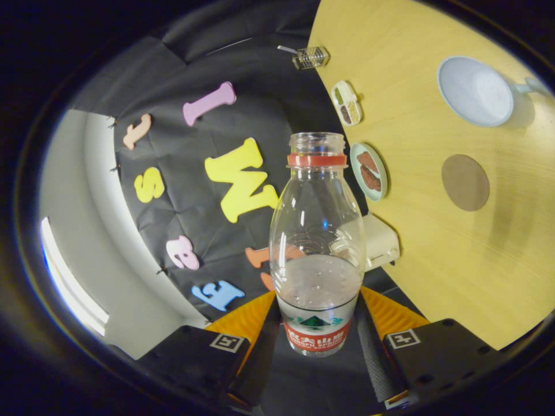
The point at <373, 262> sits 477 millimeters from the camera.
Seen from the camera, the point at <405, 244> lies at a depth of 495 millimeters.
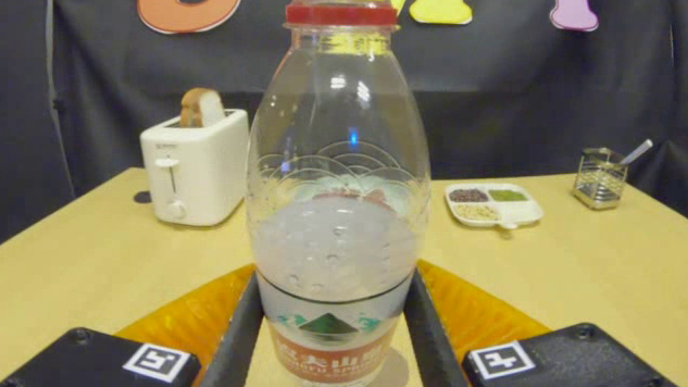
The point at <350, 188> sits 96 millimeters from the camera.
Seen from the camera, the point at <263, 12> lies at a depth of 642 millimeters.
